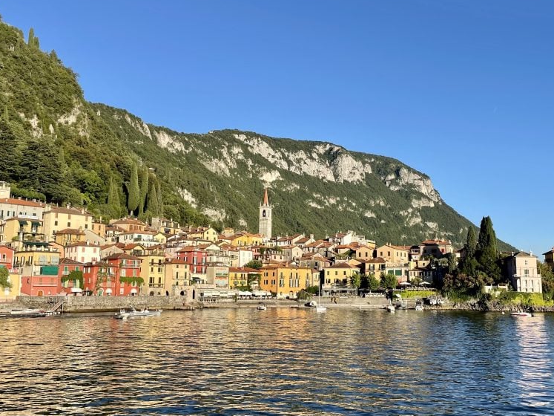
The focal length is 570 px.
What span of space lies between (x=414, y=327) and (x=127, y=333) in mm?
34244

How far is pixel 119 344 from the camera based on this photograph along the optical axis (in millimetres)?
50595

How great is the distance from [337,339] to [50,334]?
1103 inches

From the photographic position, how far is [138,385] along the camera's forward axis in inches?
1291

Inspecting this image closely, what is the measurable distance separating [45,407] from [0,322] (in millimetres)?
47674

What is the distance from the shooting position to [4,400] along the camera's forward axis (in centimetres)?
2885

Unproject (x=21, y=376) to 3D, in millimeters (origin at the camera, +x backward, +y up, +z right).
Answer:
(-35134, -10009, -15151)

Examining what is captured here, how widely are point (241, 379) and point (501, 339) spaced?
3595cm

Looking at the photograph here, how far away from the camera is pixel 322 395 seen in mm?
30228

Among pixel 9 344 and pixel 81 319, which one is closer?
pixel 9 344

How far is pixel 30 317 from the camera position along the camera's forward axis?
77.7 metres

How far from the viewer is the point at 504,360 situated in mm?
44008

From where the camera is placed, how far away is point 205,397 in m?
29.8

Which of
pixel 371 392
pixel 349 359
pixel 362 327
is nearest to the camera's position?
pixel 371 392

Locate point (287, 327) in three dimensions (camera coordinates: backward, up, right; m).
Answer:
(-69.40, -14.36, 1.30)

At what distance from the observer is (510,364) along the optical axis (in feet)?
138

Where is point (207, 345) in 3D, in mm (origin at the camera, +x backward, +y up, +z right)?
(-50341, -11947, -6000)

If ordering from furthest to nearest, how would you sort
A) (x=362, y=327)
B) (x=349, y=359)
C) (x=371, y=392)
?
1. (x=362, y=327)
2. (x=349, y=359)
3. (x=371, y=392)

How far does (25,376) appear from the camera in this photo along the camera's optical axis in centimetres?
3519

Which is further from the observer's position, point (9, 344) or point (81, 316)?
point (81, 316)

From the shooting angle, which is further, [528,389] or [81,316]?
[81,316]

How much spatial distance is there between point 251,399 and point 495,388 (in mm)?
14452

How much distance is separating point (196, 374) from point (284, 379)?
5.74 meters
